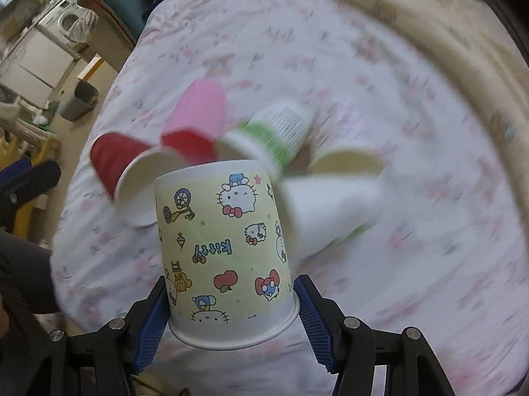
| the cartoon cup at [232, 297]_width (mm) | 55 |
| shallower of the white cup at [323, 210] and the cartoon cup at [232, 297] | cartoon cup |
